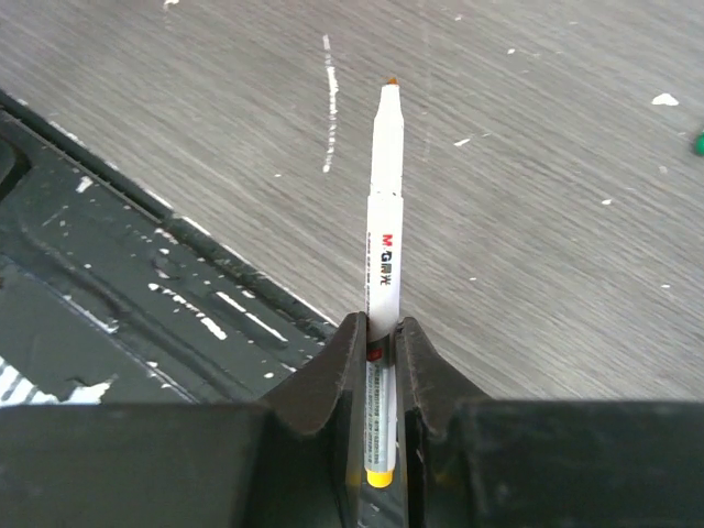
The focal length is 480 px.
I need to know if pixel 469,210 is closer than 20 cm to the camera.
no
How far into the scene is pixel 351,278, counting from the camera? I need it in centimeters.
24
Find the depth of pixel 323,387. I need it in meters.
0.09
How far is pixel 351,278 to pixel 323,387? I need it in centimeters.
15
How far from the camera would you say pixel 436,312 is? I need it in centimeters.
23
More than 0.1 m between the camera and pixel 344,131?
yes
